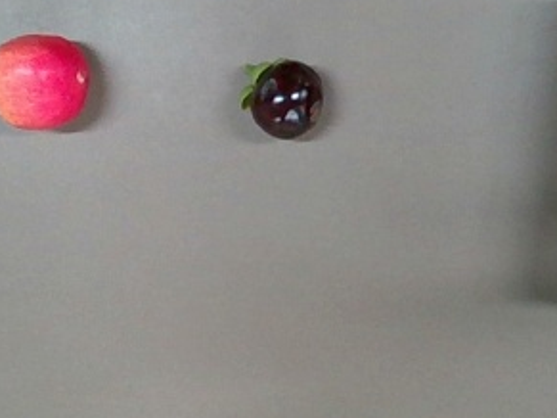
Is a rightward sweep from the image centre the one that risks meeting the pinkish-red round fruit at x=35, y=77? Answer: No
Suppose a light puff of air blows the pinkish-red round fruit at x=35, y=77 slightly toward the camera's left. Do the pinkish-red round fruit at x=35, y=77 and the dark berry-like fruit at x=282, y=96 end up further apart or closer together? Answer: Further apart
